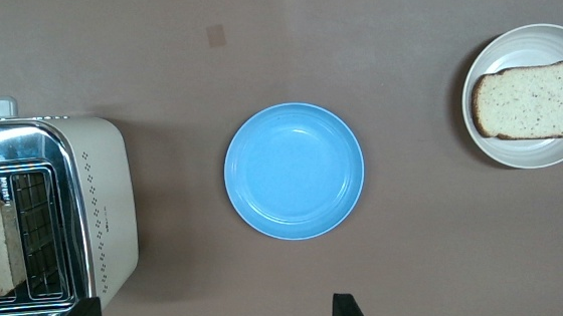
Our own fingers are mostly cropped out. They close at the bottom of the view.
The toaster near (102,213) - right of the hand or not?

No

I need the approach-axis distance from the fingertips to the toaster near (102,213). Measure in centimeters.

To be level with the toaster near (102,213), the gripper must still advance 29.3 cm.

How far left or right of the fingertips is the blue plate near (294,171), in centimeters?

To line the gripper up with the blue plate near (294,171), it needs to move 8.2 cm to the right.

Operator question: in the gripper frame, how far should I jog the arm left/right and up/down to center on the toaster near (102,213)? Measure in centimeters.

The in-plane displacement from the gripper axis to the toaster near (102,213) amounts to 15.9 cm to the left and 3.2 cm down.

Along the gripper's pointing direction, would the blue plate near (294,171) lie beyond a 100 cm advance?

No

